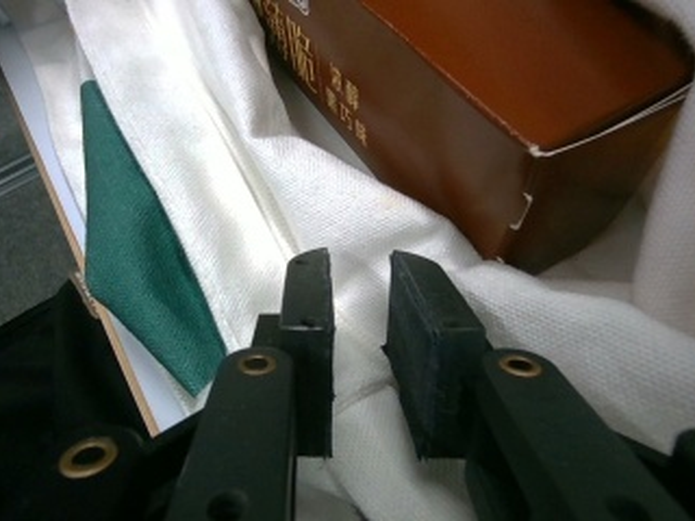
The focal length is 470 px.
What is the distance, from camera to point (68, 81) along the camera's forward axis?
182 millimetres

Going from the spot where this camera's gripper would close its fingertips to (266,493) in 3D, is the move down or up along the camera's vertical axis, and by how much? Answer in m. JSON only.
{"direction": "down", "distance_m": 0.018}

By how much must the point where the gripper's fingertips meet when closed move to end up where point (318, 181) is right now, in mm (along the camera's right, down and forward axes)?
(-9, -27, 7)

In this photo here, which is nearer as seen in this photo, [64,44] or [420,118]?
[420,118]

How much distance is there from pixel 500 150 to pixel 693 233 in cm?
4.4

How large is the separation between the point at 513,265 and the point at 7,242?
1136 mm

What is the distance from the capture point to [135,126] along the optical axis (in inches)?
5.41

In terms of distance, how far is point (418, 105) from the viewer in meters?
0.111

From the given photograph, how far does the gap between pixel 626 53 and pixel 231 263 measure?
9.4cm

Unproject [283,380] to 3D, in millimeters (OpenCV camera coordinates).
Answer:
(-9, 17, 65)

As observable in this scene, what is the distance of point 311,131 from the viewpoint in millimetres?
161

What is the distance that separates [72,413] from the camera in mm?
185

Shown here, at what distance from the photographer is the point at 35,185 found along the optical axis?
1.032 m

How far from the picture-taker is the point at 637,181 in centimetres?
11.4

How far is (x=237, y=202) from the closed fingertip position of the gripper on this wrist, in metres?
0.043

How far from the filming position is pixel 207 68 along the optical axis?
143 millimetres

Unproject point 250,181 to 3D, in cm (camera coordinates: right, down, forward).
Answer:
(-2.6, -2.2, 12.7)

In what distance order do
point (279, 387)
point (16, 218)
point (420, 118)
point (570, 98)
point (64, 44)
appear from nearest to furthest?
point (279, 387)
point (570, 98)
point (420, 118)
point (64, 44)
point (16, 218)

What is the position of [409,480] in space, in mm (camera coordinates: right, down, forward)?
(11, 38, 82)

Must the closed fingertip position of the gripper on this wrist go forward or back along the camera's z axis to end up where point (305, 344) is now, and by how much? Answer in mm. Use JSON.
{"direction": "back", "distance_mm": 40}

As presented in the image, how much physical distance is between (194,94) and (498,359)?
12.1 cm

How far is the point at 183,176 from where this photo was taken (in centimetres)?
13.1

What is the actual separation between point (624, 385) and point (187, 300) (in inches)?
3.91

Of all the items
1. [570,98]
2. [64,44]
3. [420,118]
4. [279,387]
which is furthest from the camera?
[64,44]

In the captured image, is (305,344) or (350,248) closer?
(305,344)

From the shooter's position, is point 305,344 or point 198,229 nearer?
point 305,344

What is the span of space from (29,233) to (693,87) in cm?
114.3
